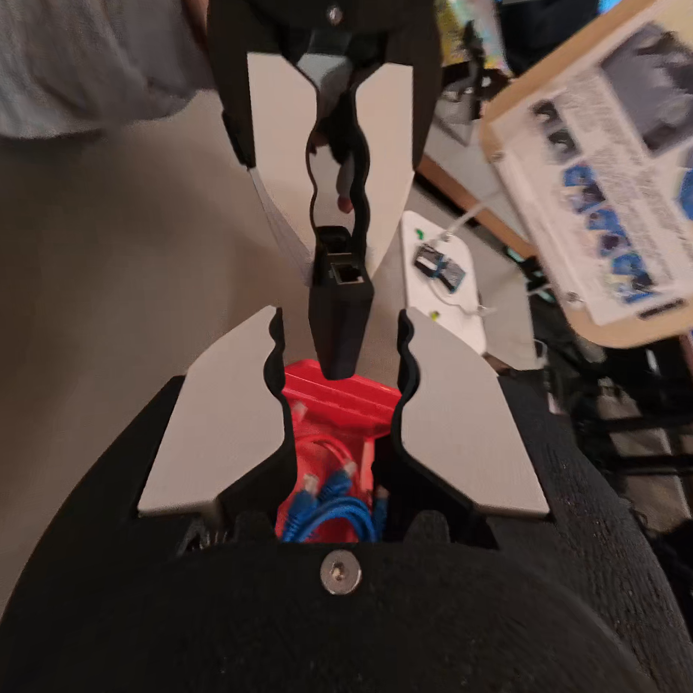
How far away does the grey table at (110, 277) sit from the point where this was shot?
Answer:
0.278 metres.
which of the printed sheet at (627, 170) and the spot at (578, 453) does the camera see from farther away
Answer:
The printed sheet at (627, 170).
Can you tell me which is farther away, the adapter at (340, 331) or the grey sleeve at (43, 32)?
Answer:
The grey sleeve.
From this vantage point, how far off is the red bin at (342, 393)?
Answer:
0.281 metres.
